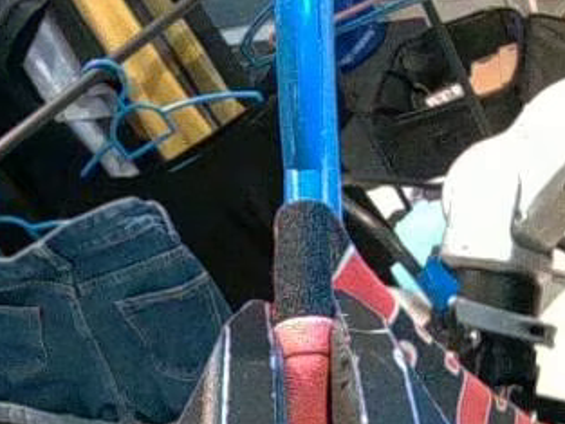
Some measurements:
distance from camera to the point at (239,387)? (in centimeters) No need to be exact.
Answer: roughly 8 centimeters
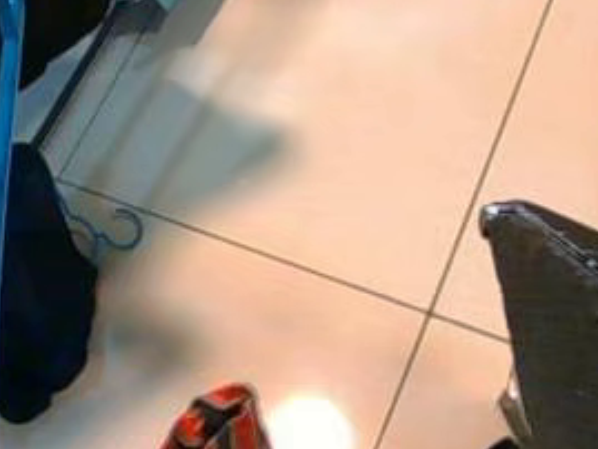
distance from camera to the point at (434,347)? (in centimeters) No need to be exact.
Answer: roughly 99 centimeters
